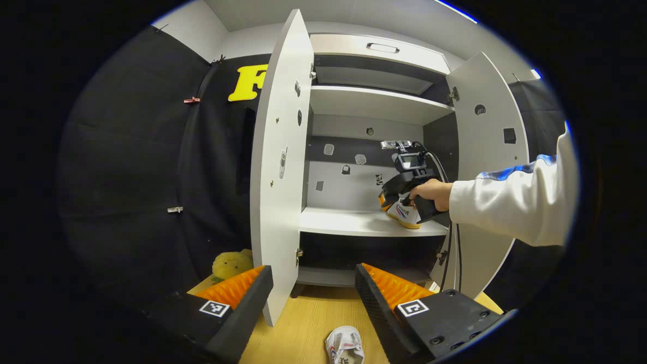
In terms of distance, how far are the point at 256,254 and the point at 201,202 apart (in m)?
0.820

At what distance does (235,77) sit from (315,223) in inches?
40.70

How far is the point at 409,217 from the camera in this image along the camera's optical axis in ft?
1.498

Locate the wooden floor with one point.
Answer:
(298,336)

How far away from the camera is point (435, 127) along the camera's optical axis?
21.52 inches

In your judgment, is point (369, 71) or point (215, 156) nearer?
point (369, 71)

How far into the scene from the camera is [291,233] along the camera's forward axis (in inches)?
14.18

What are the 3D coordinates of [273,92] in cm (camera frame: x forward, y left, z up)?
(20.0, 6.5, 13.8)

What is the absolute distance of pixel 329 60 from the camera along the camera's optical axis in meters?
0.451

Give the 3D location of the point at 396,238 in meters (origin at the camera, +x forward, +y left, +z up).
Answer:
(0.683, -0.323, -0.278)

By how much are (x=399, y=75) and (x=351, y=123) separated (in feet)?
1.025

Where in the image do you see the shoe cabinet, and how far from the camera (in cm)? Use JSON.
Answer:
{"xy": [374, 104], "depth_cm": 51.6}

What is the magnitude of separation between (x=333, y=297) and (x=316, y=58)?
0.940m

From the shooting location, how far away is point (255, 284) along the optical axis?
10.5cm

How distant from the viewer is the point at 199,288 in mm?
393

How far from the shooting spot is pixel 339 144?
69.8 centimetres

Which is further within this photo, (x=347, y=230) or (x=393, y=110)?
(x=393, y=110)

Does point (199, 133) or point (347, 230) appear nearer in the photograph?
point (347, 230)

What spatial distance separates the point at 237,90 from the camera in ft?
2.595
